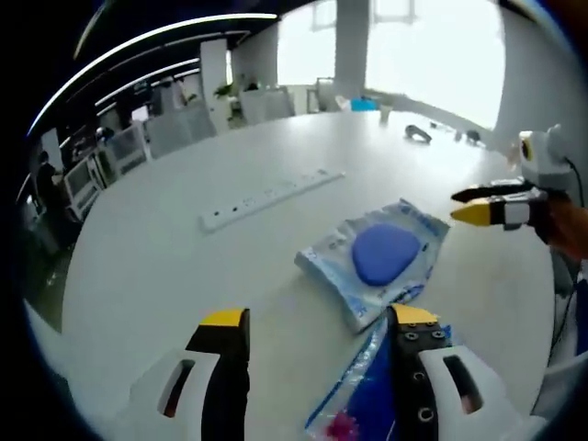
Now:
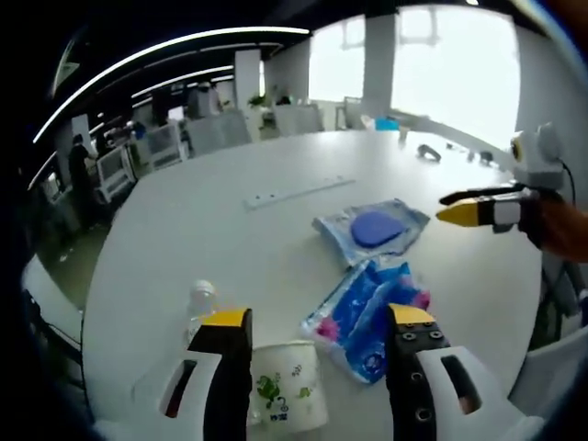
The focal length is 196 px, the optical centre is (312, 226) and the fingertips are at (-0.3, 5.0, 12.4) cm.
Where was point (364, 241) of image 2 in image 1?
[372, 276]
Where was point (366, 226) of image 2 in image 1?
[371, 251]
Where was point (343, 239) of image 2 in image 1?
[342, 279]
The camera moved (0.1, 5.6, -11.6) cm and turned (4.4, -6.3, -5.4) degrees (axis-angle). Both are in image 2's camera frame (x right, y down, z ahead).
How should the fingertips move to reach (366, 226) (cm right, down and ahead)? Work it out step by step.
Same point in image 1: (371, 251)
Lens distortion: small
With the camera's turn undone = (371, 251) rotated by (-4.4, 6.3, 5.4) degrees = (393, 275)
Disparity in y = 275 - 226 = 49 px
Pixels from centre = 275 - 226 = 49 px
Depth = (focal length * move down - pixels from centre * move ahead) / disparity = (196 * 5.6 - 49 * (-11.6)) / 49 = (1097.6 - (-568.4)) / 49 = 1666 / 49 = 34.0 cm
Right of the camera = (x - centre x) * depth / focal length = (366 - 312) * 34.0 / 196 = 9.4 cm
Down from the camera = (y - centre y) * depth / focal length = (226 - 226) * 34.0 / 196 = 0.0 cm
Offset = (right, down, depth) - fingertips = (9.4, 0.0, 34.0) - (-0.3, 5.0, 12.4) = (9.7, -5.0, 21.6) cm
Would the fingertips close on that exact spot? no
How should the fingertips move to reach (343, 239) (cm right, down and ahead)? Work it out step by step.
Same point in image 1: (342, 279)
Lens distortion: small
With the camera's turn undone = (342, 279) rotated by (-4.4, 6.3, 5.4) degrees = (359, 301)
Disparity in y = 301 - 239 = 62 px
Pixels from centre = 301 - 226 = 75 px
Depth = (focal length * move down - pixels from centre * move ahead) / disparity = (196 * 5.6 - 75 * (-11.6)) / 62 = (1097.6 - (-870)) / 62 = 1967.6 / 62 = 31.7 cm
Right of the camera = (x - centre x) * depth / focal length = (343 - 312) * 31.7 / 196 = 5.0 cm
Down from the camera = (y - centre y) * depth / focal length = (239 - 226) * 31.7 / 196 = 2.1 cm
Offset = (right, down, depth) - fingertips = (5.0, 2.1, 31.7) - (-0.3, 5.0, 12.4) = (5.3, -2.9, 19.3) cm
Would the fingertips close on that exact spot? no
